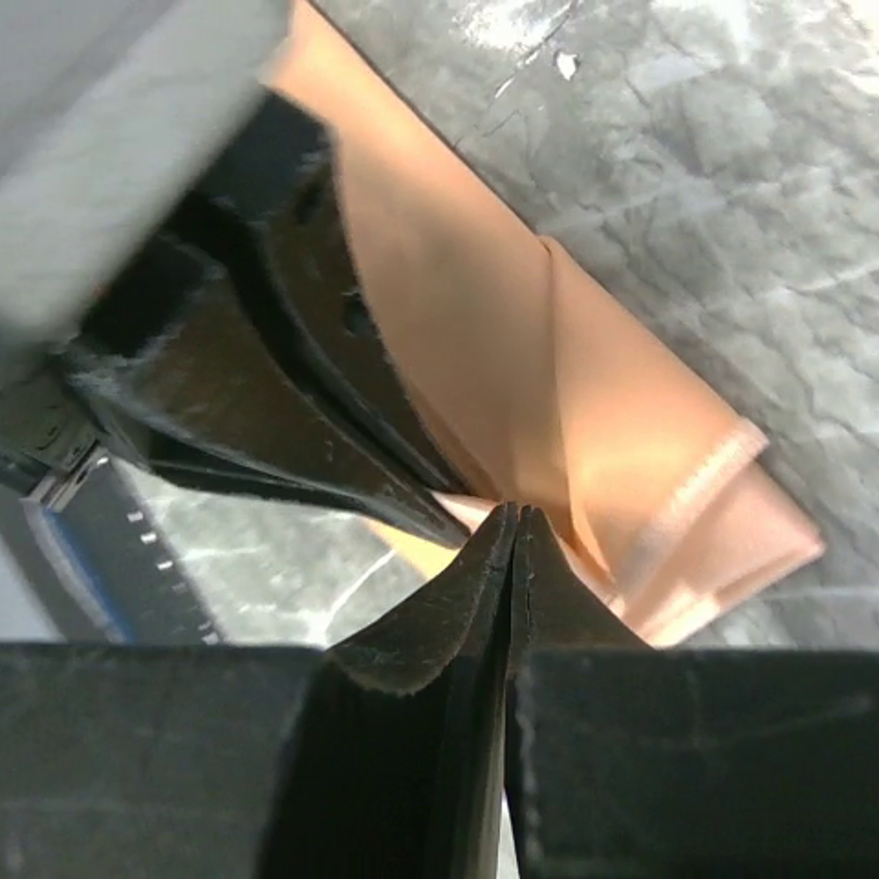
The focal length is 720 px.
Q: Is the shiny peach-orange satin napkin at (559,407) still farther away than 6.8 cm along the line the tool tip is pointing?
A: no
